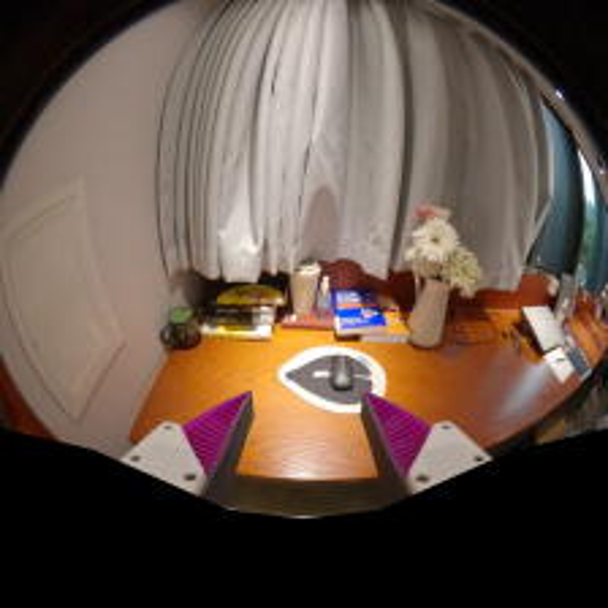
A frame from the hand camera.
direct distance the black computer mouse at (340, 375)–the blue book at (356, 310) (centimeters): 24
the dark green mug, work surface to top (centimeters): 10
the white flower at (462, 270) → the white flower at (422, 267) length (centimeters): 11
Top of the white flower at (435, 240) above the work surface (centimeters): 36
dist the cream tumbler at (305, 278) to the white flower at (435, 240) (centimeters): 36
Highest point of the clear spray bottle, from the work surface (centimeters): 13
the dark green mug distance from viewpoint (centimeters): 58
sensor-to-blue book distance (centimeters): 72
